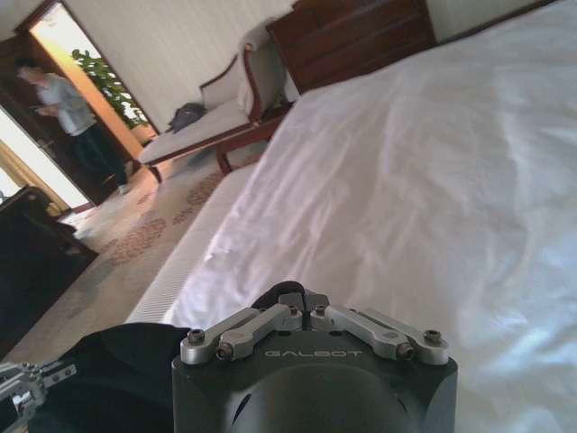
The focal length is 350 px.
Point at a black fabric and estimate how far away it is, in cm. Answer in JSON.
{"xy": [95, 151], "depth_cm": 444.1}
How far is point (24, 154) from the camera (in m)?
4.226
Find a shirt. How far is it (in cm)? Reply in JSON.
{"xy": [75, 115], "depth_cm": 411.5}
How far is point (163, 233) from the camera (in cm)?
281.0
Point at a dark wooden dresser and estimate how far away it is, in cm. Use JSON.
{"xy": [331, 41], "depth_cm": 269.2}
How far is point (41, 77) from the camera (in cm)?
393.1
